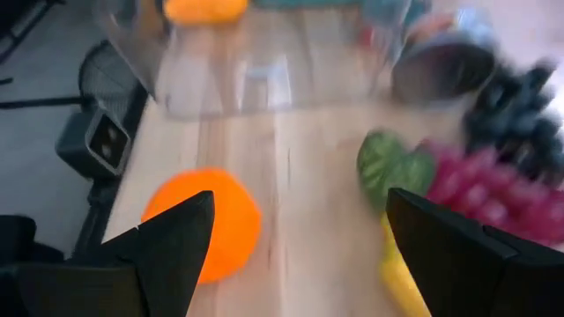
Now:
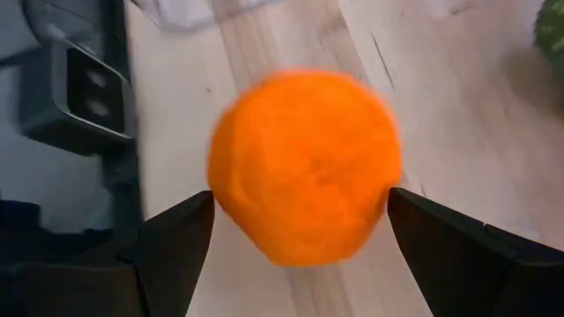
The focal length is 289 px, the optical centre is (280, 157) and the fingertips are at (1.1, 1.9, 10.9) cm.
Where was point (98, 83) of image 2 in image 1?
[112, 137]
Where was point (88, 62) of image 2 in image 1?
[111, 124]
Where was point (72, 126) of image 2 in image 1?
[88, 157]
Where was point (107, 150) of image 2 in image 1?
[99, 177]
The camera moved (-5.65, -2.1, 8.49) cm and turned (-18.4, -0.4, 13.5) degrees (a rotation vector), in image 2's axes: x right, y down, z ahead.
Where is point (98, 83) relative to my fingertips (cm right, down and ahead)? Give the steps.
In image 1: (112, 137)
Lens distortion: small
Corrected for the turn = (112, 137) rotated by (18.4, 0.4, -13.5) degrees = (94, 83)
Disparity in x = 94 - 98 = -4 px, too small to triangulate
Estimated depth ≈ 15.2 cm
Right of the camera = (x - centre x) × depth / focal length = (98 - 280) × 15.2 / 289 = -9.6 cm
Down from the camera = (y - centre y) × depth / focal length = (83 - 157) × 15.2 / 289 = -3.9 cm
From the fingertips = (right, down, depth) - fingertips = (-9.6, -3.9, 15.2) - (1.1, 1.9, 10.9) = (-10.7, -5.8, 4.3) cm
Between the fingers? no
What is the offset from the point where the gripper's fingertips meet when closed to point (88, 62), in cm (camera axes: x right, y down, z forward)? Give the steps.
In image 1: (111, 124)
Lens distortion: small
Corrected for the turn = (111, 124) rotated by (18.4, 0.4, -13.5) degrees = (88, 69)
Disparity in y = 69 - 62 = 7 px, too small to triangulate
Estimated depth ≈ 15.0 cm
Right of the camera ≈ -10.1 cm
Down from the camera ≈ -5.0 cm
From the fingertips = (right, down, depth) - fingertips = (-10.1, -5.0, 15.0) - (1.1, 1.9, 10.9) = (-11.2, -6.9, 4.1) cm
Between the fingers? no
